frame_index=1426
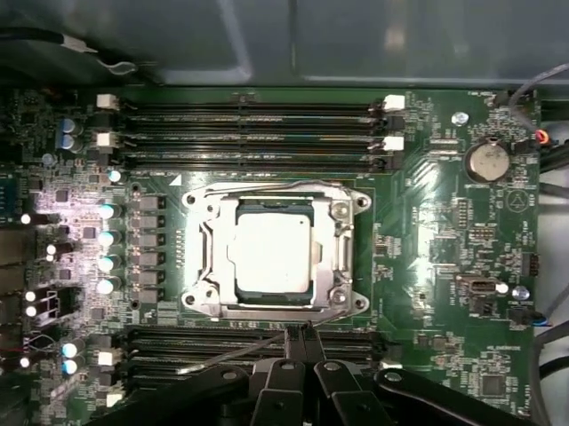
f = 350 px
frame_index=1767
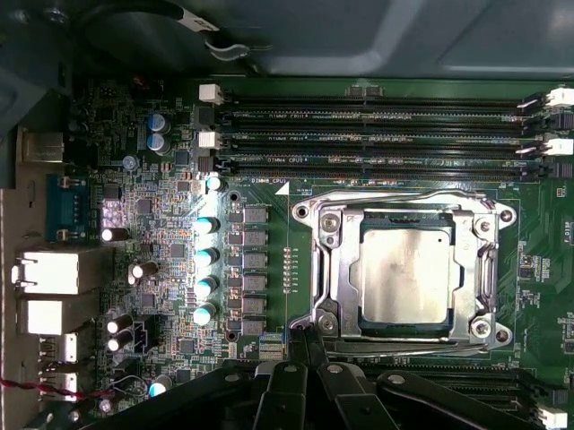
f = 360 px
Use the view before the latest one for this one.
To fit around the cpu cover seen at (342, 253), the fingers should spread 9 centimeters.
